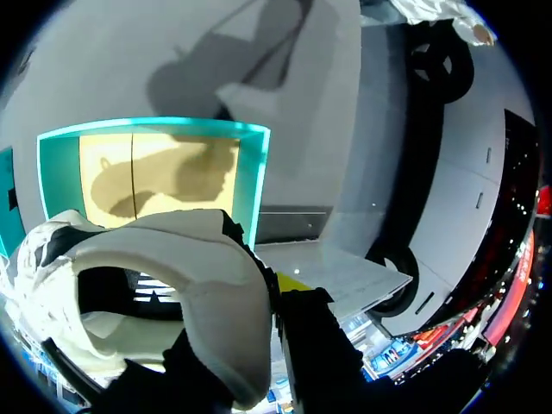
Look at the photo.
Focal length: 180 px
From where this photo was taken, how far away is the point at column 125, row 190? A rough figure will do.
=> From the lens, the point at column 125, row 190 is about 0.28 m away.
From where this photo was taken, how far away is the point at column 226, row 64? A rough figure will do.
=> From the lens, the point at column 226, row 64 is about 0.26 m away.
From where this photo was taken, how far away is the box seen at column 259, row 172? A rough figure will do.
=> From the lens, the box seen at column 259, row 172 is about 0.23 m away.
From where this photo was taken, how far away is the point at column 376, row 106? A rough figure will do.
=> From the lens, the point at column 376, row 106 is about 1.25 m away.
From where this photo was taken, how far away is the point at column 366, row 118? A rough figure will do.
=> From the lens, the point at column 366, row 118 is about 1.26 m away.
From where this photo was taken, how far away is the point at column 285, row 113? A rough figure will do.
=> From the lens, the point at column 285, row 113 is about 0.34 m away.
